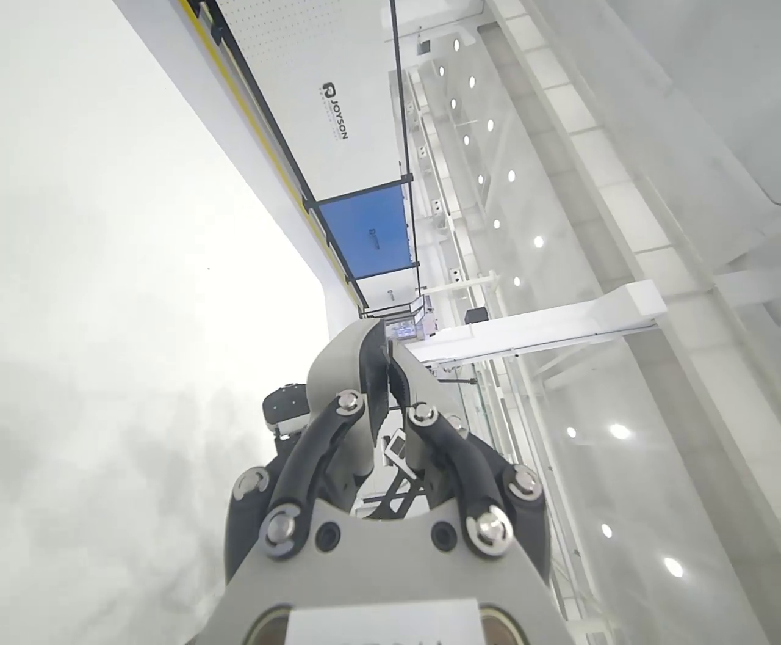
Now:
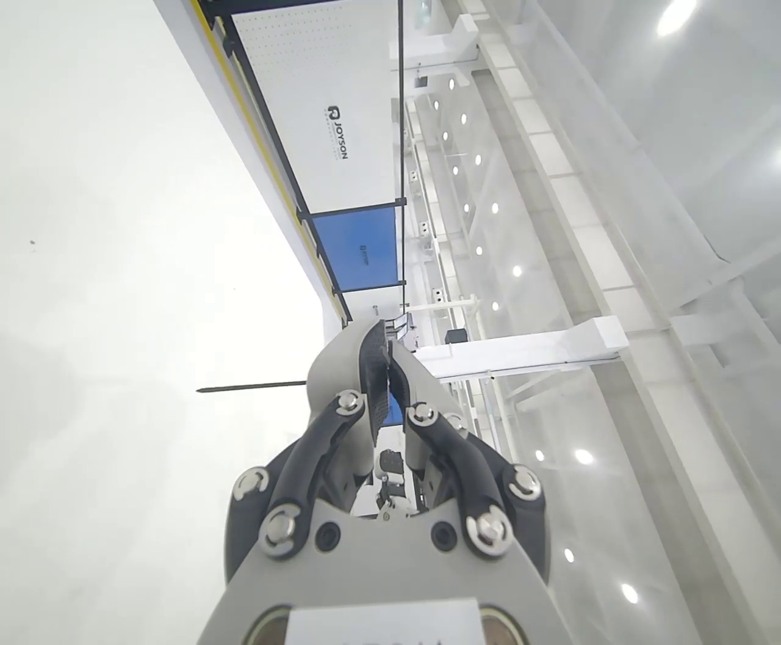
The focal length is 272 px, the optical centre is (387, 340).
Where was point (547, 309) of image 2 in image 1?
[574, 279]
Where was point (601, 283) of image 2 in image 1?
[633, 246]
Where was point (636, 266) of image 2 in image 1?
[672, 222]
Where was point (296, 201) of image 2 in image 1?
[301, 189]
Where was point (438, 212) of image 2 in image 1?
[451, 188]
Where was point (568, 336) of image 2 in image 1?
[598, 306]
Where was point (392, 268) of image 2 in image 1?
[404, 250]
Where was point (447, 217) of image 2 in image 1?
[461, 192]
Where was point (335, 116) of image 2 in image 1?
[331, 93]
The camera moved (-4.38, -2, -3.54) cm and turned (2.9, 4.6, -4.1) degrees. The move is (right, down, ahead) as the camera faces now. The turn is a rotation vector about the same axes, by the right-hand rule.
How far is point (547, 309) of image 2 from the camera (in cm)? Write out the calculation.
In image 1: (574, 279)
Lens distortion: small
With the camera's turn undone = (574, 279) rotated by (-2.9, -4.6, 4.1) degrees = (545, 308)
Disparity in x = 545 − 547 = -2 px, too small to triangulate
Estimated depth ≈ 420.4 cm
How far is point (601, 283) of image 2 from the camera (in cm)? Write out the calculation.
In image 1: (633, 246)
Lens distortion: small
With the camera's turn undone = (633, 246) rotated by (-2.9, -4.6, 4.1) degrees = (598, 282)
Disparity in x = 598 − 601 = -3 px, too small to triangulate
Estimated depth ≈ 339.6 cm
